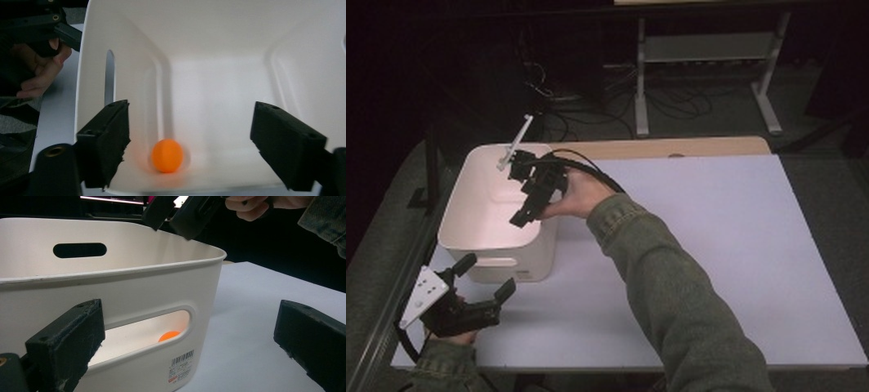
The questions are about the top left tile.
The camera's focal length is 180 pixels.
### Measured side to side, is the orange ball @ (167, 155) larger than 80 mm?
no

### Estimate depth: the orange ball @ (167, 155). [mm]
223

